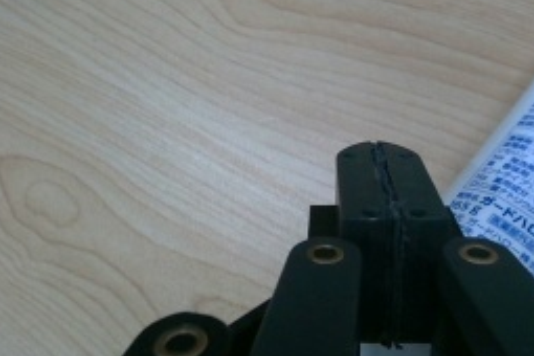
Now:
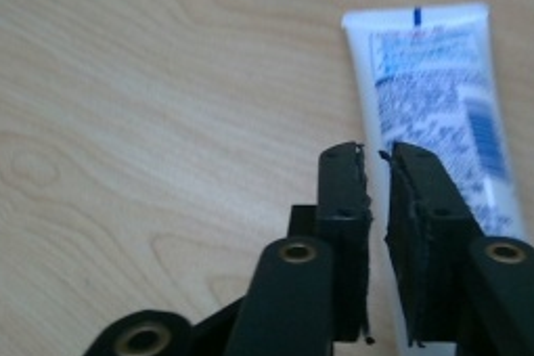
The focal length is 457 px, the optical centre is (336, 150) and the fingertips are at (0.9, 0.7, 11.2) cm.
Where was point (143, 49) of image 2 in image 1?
[178, 55]
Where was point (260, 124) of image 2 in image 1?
[324, 156]
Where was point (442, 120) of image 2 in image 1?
out of view
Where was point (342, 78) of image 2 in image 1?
[424, 99]
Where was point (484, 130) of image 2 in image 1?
out of view
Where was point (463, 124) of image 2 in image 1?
out of view
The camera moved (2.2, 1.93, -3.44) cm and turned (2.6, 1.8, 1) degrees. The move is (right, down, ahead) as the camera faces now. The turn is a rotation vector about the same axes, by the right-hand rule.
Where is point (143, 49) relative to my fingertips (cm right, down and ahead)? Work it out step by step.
Same point in image 1: (178, 55)
Lens distortion: small
With the camera's turn undone = (178, 55) rotated by (-2.6, -1.8, -1) degrees = (162, 78)
Parallax in y = 78 - 49 = 29 px
Pixels from centre = 78 - 150 = -72 px
Depth = (focal length × move down - pixels from centre × move ahead) / parallax = (457 × 1.93 - (-72) × (-3.44)) / 29 = (882.01 - 247.68) / 29 = 634.33 / 29 = 21.9 cm
Right of the camera = (x - centre x) × depth / focal length = (143 - 336) × 21.9 / 457 = -9.2 cm
Down from the camera = (y - centre y) × depth / focal length = (49 - 150) × 21.9 / 457 = -4.8 cm
Offset = (right, down, depth) - fingertips = (-9.2, -4.8, 21.9) - (0.9, 0.7, 11.2) = (-10.1, -5.5, 10.7) cm
Would the fingertips close on that exact spot? no
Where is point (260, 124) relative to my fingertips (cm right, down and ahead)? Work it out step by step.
Same point in image 1: (324, 156)
Lens distortion: small
With the camera's turn undone = (324, 156) rotated by (-2.6, -1.8, -1) degrees = (310, 177)
Parallax in y = 177 - 124 = 53 px
Pixels from centre = 177 - 150 = 27 px
Depth = (focal length × move down - pixels from centre × move ahead) / parallax = (457 × 1.93 - 27 × (-3.44)) / 53 = (882.01 - (-92.88)) / 53 = 974.89 / 53 = 18.4 cm
Right of the camera = (x - centre x) × depth / focal length = (260 - 336) × 18.4 / 457 = -3.1 cm
Down from the camera = (y - centre y) × depth / focal length = (124 - 150) × 18.4 / 457 = -1.0 cm
Offset = (right, down, depth) - fingertips = (-3.1, -1.0, 18.4) - (0.9, 0.7, 11.2) = (-4.0, -1.7, 7.2) cm
Would the fingertips close on that exact spot? no
